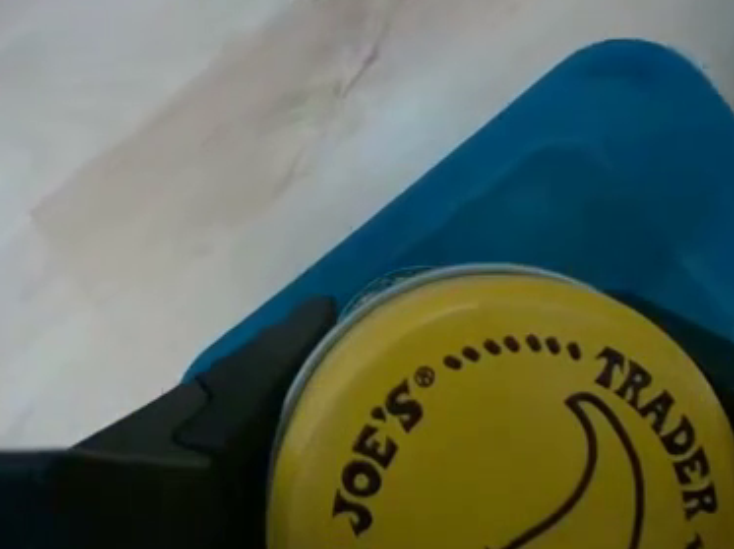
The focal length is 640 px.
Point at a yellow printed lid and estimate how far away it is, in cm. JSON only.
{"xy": [508, 429], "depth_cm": 6.3}
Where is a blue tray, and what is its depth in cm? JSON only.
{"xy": [652, 178], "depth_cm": 12.9}
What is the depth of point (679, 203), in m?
0.128
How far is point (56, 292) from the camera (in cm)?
19.4
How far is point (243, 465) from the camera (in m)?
0.063
